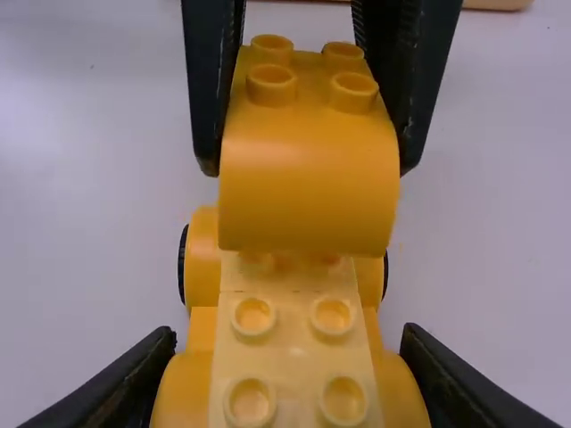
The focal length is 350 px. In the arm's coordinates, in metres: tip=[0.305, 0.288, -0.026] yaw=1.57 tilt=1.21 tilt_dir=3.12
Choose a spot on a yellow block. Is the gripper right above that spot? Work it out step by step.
Yellow block: pixel (310, 158)
Where the gripper would land: (289, 346)
Gap right in the picture ≈ 0.000 m
Gap up in the picture ≈ 0.010 m
Picture right, in the arm's axes = (cos(yaw), sin(yaw)) = (cos(1.57), sin(1.57)) = (0.001, 1.000)
Picture up, in the arm's axes = (-sin(yaw), cos(yaw)) = (-1.000, 0.001)
Move = gap right × picture right + gap up × picture up = 0.000 × (0.001, 1.000) + 0.010 × (-1.000, 0.001) = (-0.010, 0.000) m
Target = tip + move = (0.305, 0.288) + (-0.010, 0.000) = (0.295, 0.288) m
Length of the move = √((-0.010)² + 0.000²) = 0.010 m
Lined up (within 0.02 m)? 0.010 < 0.02, so yes
